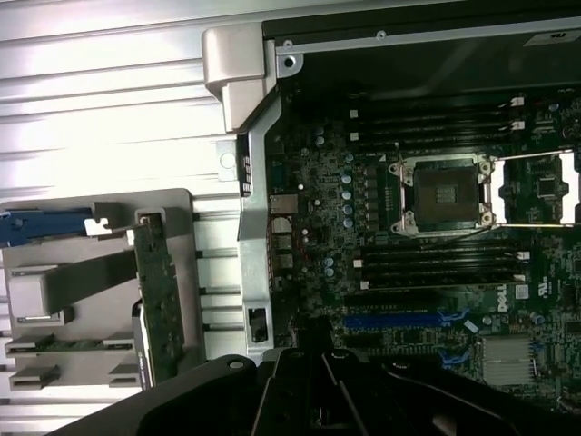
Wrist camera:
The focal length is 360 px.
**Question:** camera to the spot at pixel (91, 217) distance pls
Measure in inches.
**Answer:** 13.3 in.

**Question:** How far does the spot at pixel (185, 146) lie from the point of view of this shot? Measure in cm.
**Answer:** About 37.2 cm from the camera.

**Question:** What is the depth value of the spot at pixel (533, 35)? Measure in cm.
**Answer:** Its depth is about 21.3 cm.

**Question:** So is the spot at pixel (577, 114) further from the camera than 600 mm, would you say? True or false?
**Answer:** False.

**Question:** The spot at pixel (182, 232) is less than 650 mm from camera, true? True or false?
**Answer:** True.

